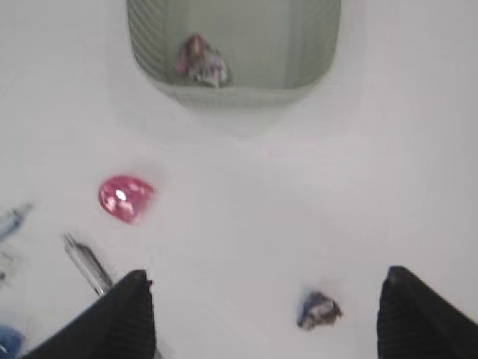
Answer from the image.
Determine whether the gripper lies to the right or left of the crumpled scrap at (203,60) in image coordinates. Right
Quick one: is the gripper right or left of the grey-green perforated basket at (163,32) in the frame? Right
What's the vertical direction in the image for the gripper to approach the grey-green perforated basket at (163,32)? Up
